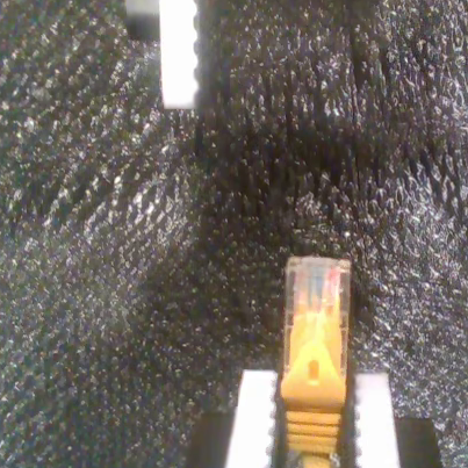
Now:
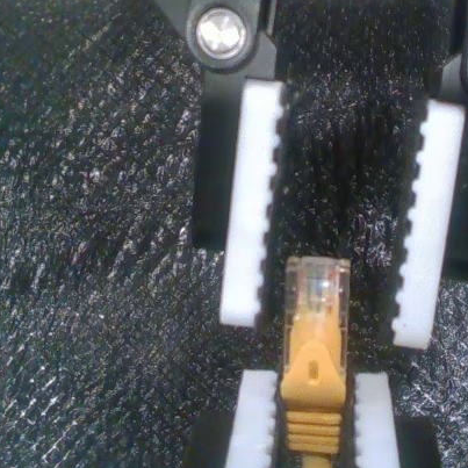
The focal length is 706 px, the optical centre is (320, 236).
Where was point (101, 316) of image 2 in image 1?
[38, 262]
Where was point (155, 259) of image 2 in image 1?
[90, 207]
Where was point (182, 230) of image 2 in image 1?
[117, 179]
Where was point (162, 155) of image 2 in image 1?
[96, 105]
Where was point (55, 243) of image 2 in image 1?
out of view
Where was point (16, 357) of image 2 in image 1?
out of view
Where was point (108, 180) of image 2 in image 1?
[42, 130]
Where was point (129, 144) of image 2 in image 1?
[63, 94]
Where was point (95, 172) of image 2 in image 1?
[30, 122]
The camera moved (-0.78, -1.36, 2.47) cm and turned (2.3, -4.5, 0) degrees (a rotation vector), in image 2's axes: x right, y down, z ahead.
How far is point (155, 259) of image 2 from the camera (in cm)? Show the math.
Same point in image 1: (90, 207)
Lens distortion: small
Corrected for the turn = (90, 207) rotated by (-2.3, 4.5, 0) degrees = (150, 236)
Shift in y = 236 − 259 = -23 px
Pixels from centre = 236 − 236 = 0 px
Depth = (focal length × move down − pixels from centre × move ahead) ÷ shift = (706 × (-1.36) − 0 × 2.47) ÷ (-23) = (-960.16 − 0) ÷ (-23) = -960.16 ÷ (-23) = 41.7 cm
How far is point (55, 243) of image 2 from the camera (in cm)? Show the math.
Same point in image 1: out of view, so can't triangulate
Estimated depth ≈ 42.3 cm
